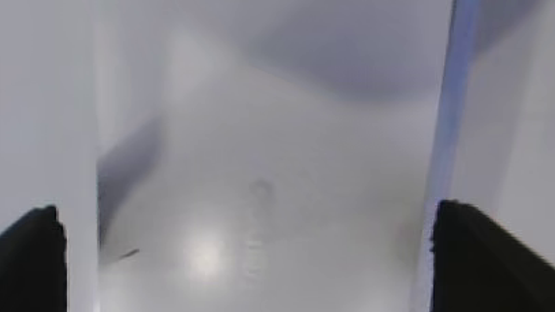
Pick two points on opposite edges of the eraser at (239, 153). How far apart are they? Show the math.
Real size: about 6.0 cm
Edge pixels: (108, 153), (429, 153)
Size in pixels = 429 - 108 = 321 px
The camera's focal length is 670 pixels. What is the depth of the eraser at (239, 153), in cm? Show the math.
Depth = focal length * real size / size in pixels = 670 * 6.0 / 321 = 12.5 cm
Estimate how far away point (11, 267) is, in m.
0.095
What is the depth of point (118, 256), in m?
0.132
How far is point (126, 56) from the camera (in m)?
0.123
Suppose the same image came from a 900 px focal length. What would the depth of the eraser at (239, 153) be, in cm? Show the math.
Depth = focal length * real size / size in pixels = 900 * 6.0 / 321 = 16.8 cm
